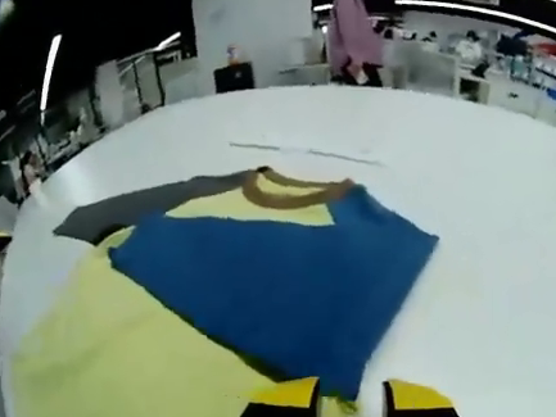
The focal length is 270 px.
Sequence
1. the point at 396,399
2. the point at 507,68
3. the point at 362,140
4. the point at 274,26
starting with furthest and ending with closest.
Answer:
the point at 507,68
the point at 274,26
the point at 362,140
the point at 396,399

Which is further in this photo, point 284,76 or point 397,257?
point 284,76

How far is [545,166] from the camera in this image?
0.934ft

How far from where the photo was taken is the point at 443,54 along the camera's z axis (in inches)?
60.31

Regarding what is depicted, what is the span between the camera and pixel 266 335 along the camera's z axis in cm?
15.7

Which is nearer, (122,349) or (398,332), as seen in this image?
(398,332)

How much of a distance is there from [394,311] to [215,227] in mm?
187

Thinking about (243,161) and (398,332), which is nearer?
(398,332)

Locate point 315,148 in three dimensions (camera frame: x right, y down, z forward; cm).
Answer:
(5.4, -9.4, 41.2)

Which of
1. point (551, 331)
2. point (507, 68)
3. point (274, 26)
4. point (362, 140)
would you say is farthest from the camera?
point (507, 68)

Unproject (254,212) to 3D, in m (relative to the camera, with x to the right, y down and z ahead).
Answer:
(-0.024, 0.004, 0.282)

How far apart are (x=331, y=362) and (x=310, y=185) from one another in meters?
0.207

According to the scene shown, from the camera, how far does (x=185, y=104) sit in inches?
53.16

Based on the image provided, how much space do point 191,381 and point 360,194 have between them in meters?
0.227

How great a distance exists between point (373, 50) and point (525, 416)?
194.2 centimetres

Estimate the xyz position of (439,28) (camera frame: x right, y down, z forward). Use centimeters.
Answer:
(312.8, -424.2, 431.9)

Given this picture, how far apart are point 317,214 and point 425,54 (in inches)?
82.80

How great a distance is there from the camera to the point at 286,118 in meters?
0.597

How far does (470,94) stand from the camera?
5.231 ft

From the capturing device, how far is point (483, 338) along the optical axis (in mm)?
120

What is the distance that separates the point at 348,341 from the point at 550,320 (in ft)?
0.503

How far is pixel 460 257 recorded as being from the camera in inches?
7.10

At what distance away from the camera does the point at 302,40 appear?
7.561 feet
